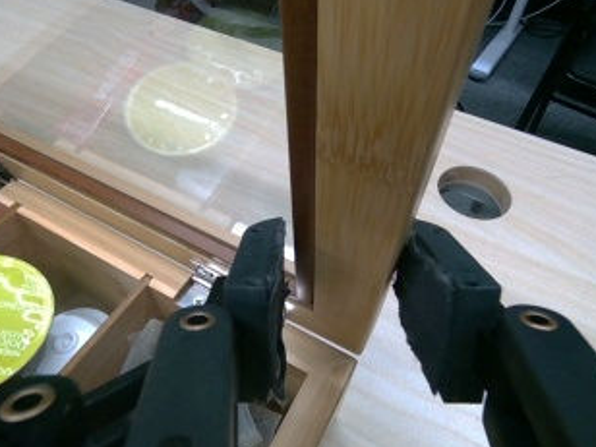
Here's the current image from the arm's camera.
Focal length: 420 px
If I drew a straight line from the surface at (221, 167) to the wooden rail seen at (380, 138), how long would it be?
Approx. 24.5 cm.

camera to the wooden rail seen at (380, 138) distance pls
Approx. 6.2 cm.

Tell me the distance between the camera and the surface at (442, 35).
Approx. 4.9 cm.

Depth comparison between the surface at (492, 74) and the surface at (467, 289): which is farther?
The surface at (492, 74).

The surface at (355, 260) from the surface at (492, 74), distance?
Approx. 168.0 cm.

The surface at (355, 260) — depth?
Approx. 8.8 cm.

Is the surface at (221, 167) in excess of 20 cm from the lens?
Yep.

